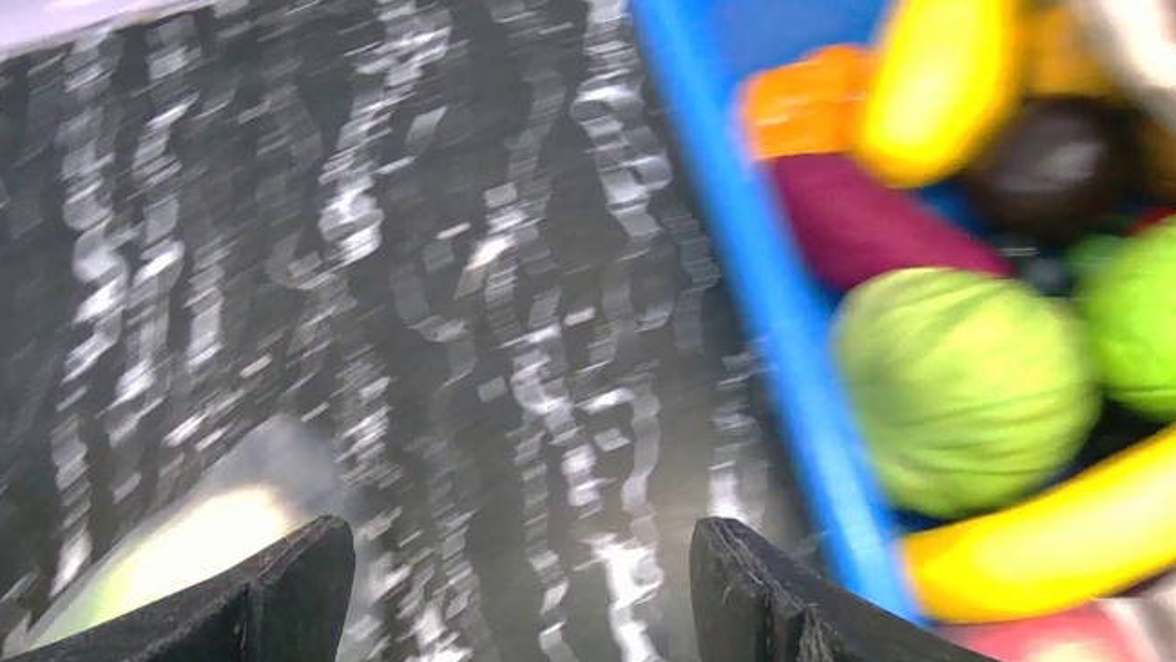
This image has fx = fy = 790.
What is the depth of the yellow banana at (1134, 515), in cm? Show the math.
Physical size ≈ 3.9 cm
Edges: (1110, 459), (1159, 574)
Apparent size = √((1159 − 1110)² + (574 − 459)²) = 125 px
Depth = focal length × physical size ÷ apparent size = 790 × 3.9 ÷ 125 = 24.6 cm
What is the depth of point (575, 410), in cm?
40.0
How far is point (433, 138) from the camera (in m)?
0.451
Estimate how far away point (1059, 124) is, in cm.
31.1
